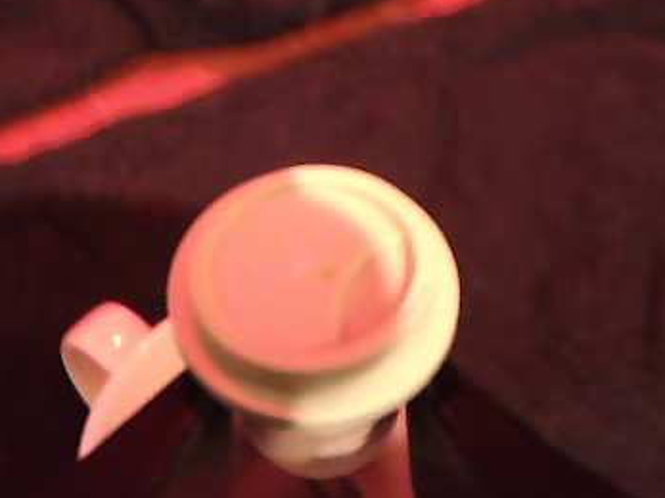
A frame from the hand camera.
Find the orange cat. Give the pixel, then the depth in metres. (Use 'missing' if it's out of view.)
missing
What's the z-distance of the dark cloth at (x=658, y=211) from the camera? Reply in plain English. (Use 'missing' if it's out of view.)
It's 0.321 m away.
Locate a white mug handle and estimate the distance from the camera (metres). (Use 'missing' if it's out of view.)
(x=112, y=359), 0.203 m
